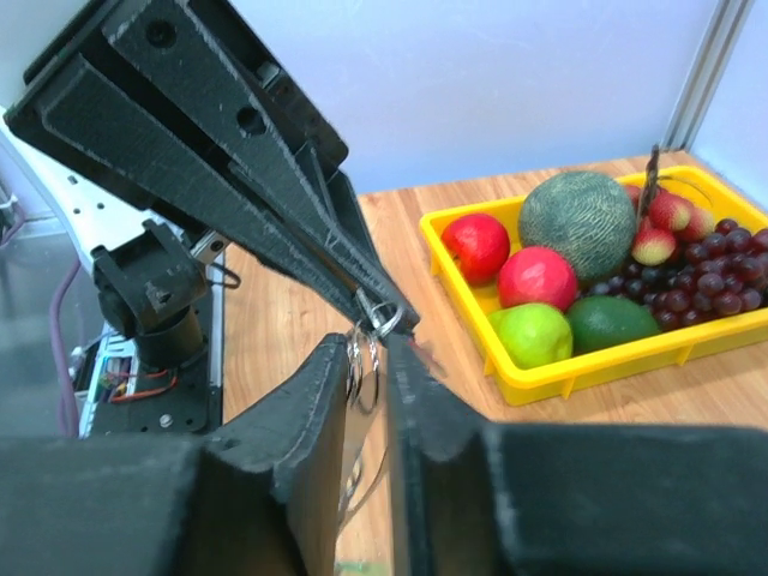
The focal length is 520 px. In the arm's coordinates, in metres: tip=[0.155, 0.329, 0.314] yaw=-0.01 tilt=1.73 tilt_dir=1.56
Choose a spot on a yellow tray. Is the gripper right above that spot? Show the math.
Yellow tray: at (663, 351)
Spot straight below the gripper: below the picture
Gap right in the picture ≈ 0.258 m
Gap up in the picture ≈ 0.199 m
Picture right, in the arm's axes = (cos(yaw), sin(yaw)) = (cos(-0.01), sin(-0.01)) = (1.000, -0.010)
Picture up, in the arm's axes = (-sin(yaw), cos(yaw)) = (0.010, 1.000)
Move = gap right × picture right + gap up × picture up = 0.258 × (1.000, -0.010) + 0.199 × (0.010, 1.000) = (0.260, 0.196) m
New position = tip + move = (0.155, 0.329) + (0.260, 0.196) = (0.415, 0.525) m
Distance to move = √(0.260² + 0.196²) = 0.326 m
Lined up (within 0.02 m)? 0.326 ≥ 0.02, so no
